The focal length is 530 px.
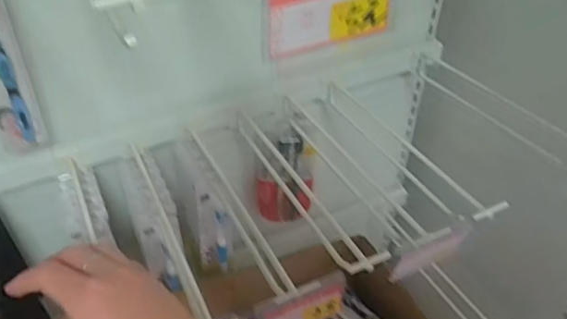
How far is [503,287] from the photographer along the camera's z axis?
3.039ft

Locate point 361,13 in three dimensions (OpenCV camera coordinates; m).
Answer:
(0.040, -0.075, 0.271)

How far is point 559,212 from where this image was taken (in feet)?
2.417

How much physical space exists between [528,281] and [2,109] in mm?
787

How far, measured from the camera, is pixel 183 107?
630 mm

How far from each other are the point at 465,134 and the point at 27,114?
24.83 inches

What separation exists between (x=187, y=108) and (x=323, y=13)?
0.397 m

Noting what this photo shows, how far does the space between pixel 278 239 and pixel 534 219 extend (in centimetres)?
37.3

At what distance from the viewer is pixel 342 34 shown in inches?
10.71

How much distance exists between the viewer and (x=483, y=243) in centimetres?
93.2

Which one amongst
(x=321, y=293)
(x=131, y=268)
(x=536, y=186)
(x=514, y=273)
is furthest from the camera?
(x=514, y=273)

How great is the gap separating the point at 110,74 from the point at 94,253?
0.920 feet

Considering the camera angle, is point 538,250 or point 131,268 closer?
point 131,268

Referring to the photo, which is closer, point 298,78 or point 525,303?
point 298,78

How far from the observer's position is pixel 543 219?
775 mm

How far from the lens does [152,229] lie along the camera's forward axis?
21.92 inches

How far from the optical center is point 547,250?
79.3 centimetres

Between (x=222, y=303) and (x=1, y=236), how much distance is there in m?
0.276

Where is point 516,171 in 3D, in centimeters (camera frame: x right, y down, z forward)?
(33.7, 1.6, 78.9)

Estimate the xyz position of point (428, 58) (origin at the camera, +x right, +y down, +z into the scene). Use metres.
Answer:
(0.201, -0.141, 0.744)

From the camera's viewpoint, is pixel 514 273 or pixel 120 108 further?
pixel 514 273

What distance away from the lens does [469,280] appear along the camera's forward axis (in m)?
1.002

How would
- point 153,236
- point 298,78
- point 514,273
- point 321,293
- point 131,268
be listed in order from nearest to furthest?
point 131,268 < point 321,293 < point 153,236 < point 298,78 < point 514,273
